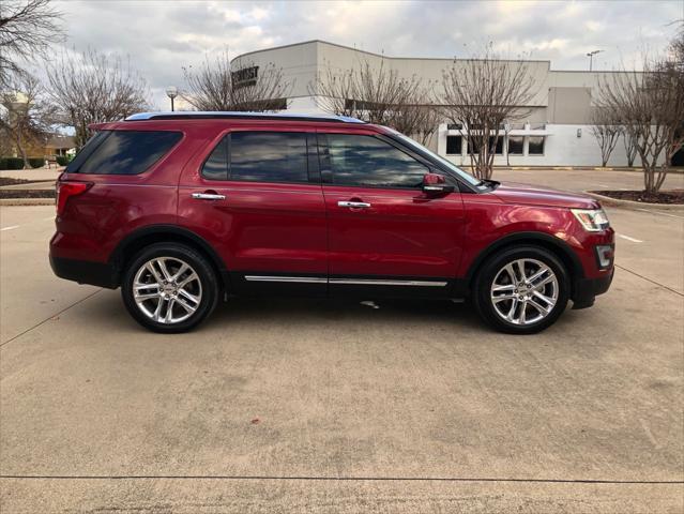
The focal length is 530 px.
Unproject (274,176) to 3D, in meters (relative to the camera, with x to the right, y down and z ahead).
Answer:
(-0.59, -0.71, 4.61)

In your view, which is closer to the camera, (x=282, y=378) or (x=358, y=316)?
(x=282, y=378)

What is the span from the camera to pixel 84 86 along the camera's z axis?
22.2 meters

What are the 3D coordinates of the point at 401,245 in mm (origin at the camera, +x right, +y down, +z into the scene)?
(517, -97, 4543)

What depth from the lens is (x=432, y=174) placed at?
14.8 feet

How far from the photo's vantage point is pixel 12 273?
6.92m

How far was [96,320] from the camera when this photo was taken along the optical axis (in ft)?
16.7

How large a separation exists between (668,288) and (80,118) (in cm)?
2207

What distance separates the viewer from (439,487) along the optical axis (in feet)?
8.57

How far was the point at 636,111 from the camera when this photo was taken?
17250mm

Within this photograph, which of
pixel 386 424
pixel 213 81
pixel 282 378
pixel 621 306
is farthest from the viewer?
pixel 213 81

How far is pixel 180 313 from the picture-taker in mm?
4750

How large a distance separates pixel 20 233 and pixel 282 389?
8.80m

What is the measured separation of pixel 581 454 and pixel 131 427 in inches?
102

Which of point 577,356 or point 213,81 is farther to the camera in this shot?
point 213,81

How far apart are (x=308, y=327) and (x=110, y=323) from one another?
189 centimetres

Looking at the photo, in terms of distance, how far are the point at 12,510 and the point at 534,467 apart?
2563mm

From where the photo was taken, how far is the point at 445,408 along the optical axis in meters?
3.39

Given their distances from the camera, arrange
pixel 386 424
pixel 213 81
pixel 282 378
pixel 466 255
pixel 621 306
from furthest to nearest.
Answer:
pixel 213 81
pixel 621 306
pixel 466 255
pixel 282 378
pixel 386 424

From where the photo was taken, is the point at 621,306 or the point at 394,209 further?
the point at 621,306

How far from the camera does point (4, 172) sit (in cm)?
4078

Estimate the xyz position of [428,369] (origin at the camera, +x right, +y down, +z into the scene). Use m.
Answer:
(0.65, 0.85, 3.97)

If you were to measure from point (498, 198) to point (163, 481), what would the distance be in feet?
11.1
